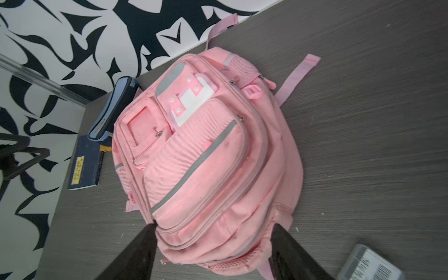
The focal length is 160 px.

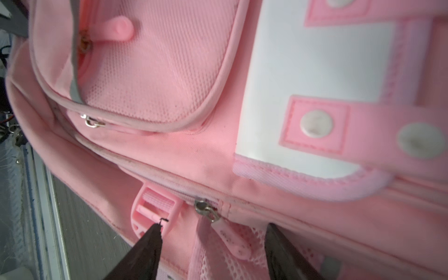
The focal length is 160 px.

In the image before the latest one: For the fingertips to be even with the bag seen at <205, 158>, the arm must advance 13.1 centimeters.
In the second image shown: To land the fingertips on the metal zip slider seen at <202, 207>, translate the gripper 0.7 centimeters left, 0.5 centimeters up and 1.1 centimeters forward.
